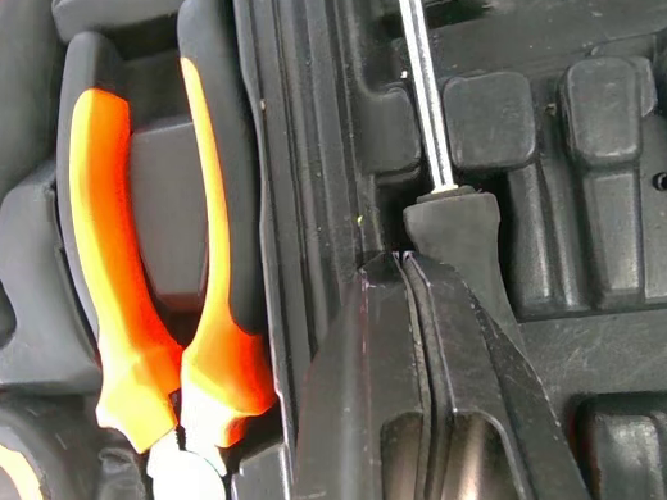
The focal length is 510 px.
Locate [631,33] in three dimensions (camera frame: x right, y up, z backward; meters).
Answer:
(0.065, 0.047, -0.104)

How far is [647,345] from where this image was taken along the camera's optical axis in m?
0.099

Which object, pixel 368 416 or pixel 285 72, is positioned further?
pixel 285 72

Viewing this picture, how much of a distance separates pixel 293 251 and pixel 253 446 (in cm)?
4.6

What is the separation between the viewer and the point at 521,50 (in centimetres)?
11.1

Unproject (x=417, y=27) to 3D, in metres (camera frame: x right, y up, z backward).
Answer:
(0.018, 0.047, -0.104)

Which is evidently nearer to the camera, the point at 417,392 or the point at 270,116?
the point at 417,392

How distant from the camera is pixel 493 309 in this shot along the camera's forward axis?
96 millimetres

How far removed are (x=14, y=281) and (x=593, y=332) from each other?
5.42 inches

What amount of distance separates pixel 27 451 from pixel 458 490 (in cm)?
11.2

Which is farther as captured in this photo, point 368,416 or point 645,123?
point 645,123

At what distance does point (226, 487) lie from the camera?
4.41 inches

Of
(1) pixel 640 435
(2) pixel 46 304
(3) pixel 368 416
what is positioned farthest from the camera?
(2) pixel 46 304

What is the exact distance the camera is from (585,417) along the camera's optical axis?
0.328 ft

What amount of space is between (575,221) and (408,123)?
1.52 inches

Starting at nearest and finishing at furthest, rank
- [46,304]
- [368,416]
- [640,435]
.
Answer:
[368,416]
[640,435]
[46,304]

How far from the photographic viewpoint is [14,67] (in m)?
0.128

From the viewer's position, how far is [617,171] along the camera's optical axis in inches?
3.63

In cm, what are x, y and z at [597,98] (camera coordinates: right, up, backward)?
(4.9, 2.9, -9.1)

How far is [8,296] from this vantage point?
5.26 inches

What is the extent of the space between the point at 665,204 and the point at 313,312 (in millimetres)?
73

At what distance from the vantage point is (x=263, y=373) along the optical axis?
11.0 centimetres
